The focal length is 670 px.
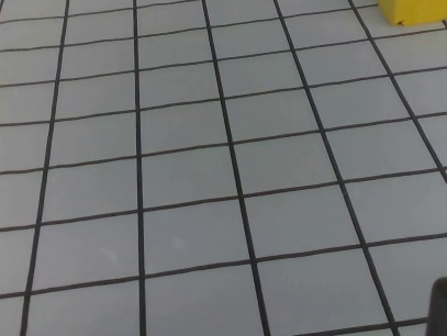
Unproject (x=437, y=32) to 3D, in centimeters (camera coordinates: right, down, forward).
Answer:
(14.1, -8.9, 44.0)

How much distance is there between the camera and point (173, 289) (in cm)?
29.5

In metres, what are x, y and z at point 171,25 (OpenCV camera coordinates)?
(-0.037, -0.101, 0.474)

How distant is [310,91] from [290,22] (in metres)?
0.085

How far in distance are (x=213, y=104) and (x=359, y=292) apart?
0.157m

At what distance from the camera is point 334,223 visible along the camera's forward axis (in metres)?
0.317

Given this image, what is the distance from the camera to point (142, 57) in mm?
443

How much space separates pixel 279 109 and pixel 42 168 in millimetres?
138

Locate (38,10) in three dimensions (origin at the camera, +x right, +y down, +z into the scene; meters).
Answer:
(-0.139, -0.119, 0.505)

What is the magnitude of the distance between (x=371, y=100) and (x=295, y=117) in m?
0.047

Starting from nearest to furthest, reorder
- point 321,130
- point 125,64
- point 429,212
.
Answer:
point 429,212
point 321,130
point 125,64

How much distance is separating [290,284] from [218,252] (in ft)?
0.125

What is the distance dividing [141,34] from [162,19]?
0.023 metres

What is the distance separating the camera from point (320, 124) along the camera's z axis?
375 millimetres

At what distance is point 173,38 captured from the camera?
1.506ft

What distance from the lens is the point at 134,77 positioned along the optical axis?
427mm

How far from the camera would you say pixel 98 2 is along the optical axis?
0.509 meters

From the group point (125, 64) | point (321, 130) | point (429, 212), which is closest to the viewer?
point (429, 212)

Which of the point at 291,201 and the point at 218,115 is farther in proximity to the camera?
the point at 218,115

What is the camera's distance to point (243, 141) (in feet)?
1.212

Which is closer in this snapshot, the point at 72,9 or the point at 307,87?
the point at 307,87

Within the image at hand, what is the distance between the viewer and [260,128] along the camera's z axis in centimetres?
37.6
